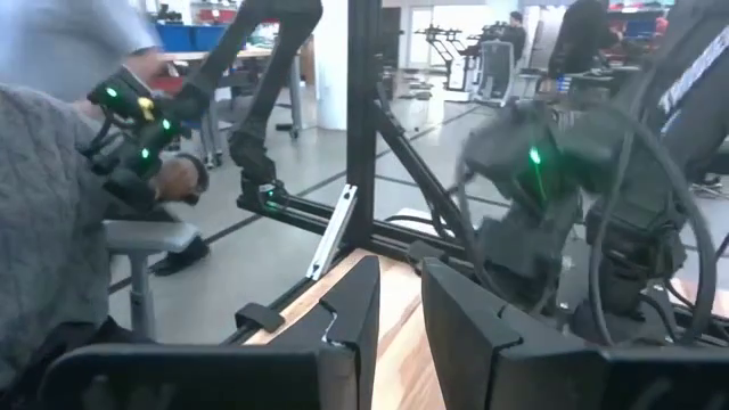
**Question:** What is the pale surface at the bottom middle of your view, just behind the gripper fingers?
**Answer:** It is a light wooden surface.

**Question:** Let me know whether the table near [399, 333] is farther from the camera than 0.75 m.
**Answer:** No

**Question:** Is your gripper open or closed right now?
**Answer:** It is open slightly, with a narrow gap between the fingers.

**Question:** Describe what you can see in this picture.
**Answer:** Past my two dark gripper fingers there is a wooden surface with a black metal frame, several black robot arms with green lights, a seated person at the left, and a busy workshop or lab in the background.

